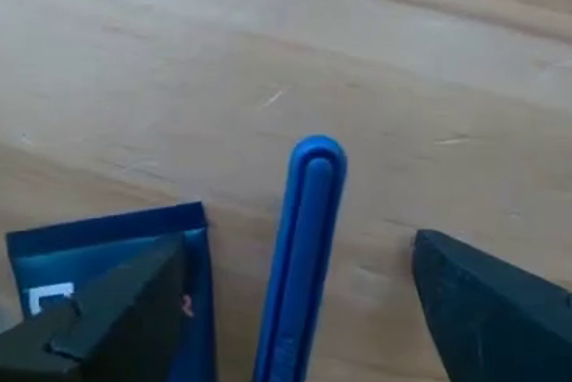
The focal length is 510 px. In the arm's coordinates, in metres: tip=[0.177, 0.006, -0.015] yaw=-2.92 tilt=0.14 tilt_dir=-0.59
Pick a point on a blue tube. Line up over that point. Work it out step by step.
Blue tube: at (301, 272)
Going straight down, the gripper lands at: (310, 247)
Gap right in the picture ≈ -0.001 m
Gap up in the picture ≈ 0.000 m
Picture right, in the arm's axes = (cos(yaw), sin(yaw)) = (cos(-2.92), sin(-2.92)) = (-0.976, -0.220)
Picture up, in the arm's axes = (-sin(yaw), cos(yaw)) = (0.220, -0.976)
Move = gap right × picture right + gap up × picture up = -0.001 × (-0.976, -0.220) + 0.000 × (0.220, -0.976) = (0.001, 0.000) m
New position = tip + move = (0.177, 0.006) + (0.001, 0.000) = (0.178, 0.006) m
Distance to move = √(0.001² + 0.000²) = 0.001 m
Already lined up (within 0.02 m)? 0.001 < 0.02, so yes
